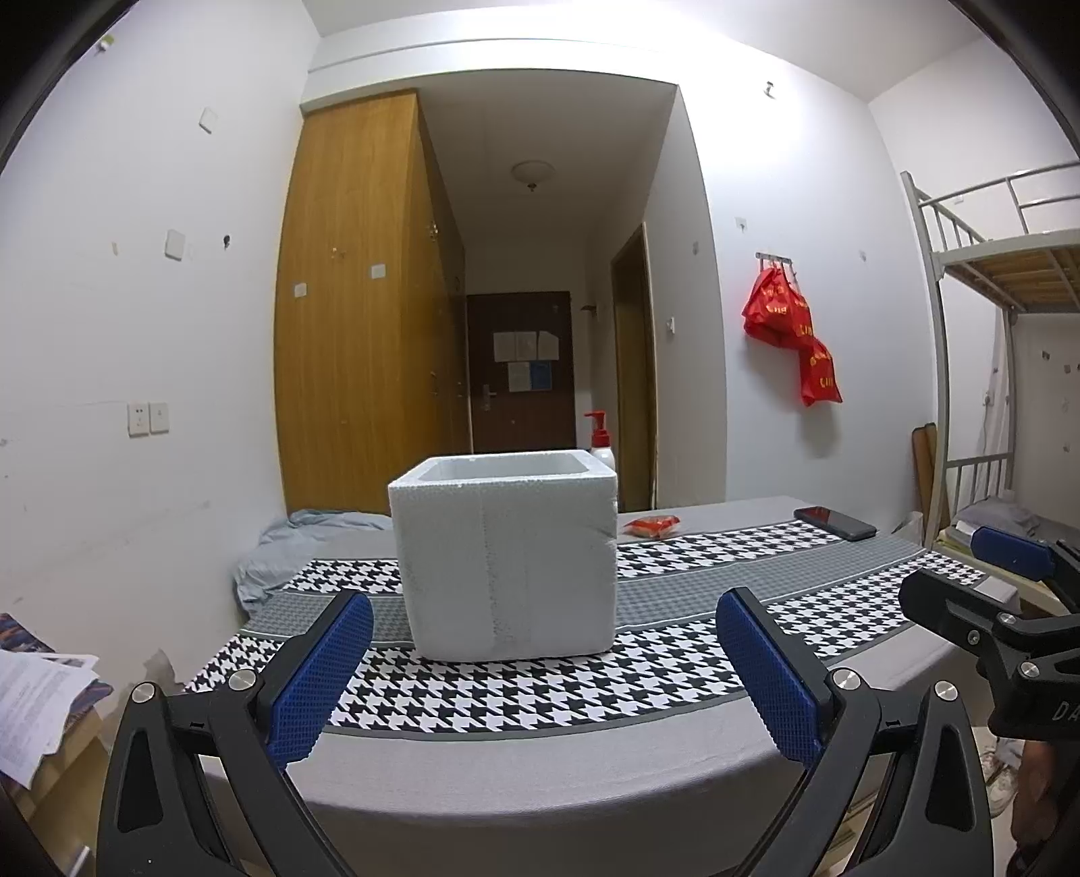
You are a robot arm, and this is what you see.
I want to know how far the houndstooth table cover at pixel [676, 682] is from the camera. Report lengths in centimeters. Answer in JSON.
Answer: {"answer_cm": 29.2}
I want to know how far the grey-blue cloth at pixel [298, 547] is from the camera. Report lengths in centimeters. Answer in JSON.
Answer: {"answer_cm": 127.8}
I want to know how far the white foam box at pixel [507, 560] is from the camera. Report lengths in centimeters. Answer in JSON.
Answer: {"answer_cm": 32.0}
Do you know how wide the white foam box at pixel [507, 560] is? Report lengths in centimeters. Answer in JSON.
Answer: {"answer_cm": 17.6}
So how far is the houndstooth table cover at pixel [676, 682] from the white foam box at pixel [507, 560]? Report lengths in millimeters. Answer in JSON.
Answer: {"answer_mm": 170}
